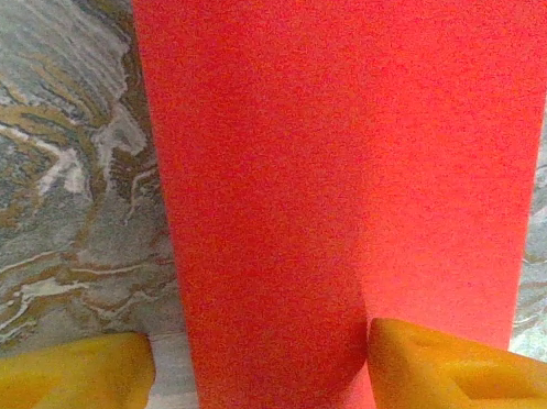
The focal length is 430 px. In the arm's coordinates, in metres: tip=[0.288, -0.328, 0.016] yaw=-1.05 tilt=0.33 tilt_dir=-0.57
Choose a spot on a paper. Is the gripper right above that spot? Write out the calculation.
Paper: at (338, 137)
Spot straight below the gripper: (250, 344)
Offset right in the picture: about 0.017 m
Offset up in the picture: about 0.044 m
Picture right, in the arm's axes = (cos(yaw), sin(yaw)) = (cos(-1.05), sin(-1.05)) = (0.498, -0.867)
Picture up, in the arm's axes = (-sin(yaw), cos(yaw)) = (0.867, 0.498)
Move = offset right * picture right + offset up * picture up = 0.017 * (0.498, -0.867) + 0.044 * (0.867, 0.498) = (0.047, 0.007) m
New position = tip + move = (0.288, -0.328) + (0.047, 0.007) = (0.335, -0.321) m
Distance to move = sqrt(0.047^2 + 0.007^2) = 0.048 m
Lined up (within 0.02 m)? 0.048 >= 0.02, so no
